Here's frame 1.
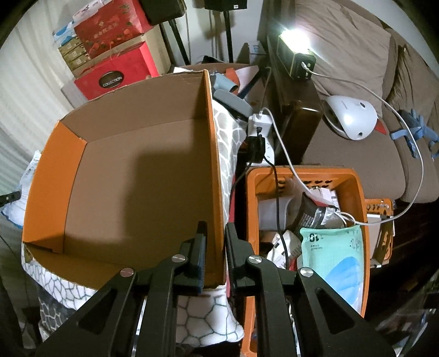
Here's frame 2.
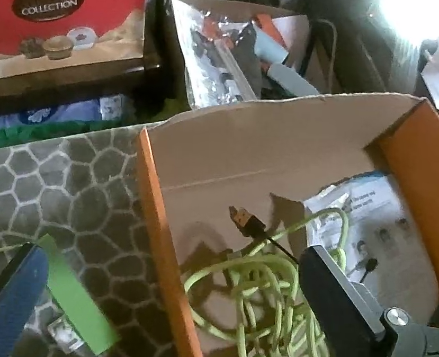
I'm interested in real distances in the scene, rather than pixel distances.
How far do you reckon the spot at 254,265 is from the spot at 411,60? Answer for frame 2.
481 mm
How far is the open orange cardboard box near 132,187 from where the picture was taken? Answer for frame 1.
229 mm
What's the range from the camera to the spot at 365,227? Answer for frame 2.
293 mm
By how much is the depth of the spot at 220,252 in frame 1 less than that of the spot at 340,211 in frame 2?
182 mm
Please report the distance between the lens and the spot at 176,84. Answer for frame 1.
208 mm
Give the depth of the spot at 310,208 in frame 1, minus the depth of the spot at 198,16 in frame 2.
-380 mm
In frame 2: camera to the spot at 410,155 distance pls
324 mm
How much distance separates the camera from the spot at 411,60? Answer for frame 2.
484 mm
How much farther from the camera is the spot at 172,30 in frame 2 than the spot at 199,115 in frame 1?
311 mm
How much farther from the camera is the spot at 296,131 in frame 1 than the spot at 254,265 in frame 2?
95 mm
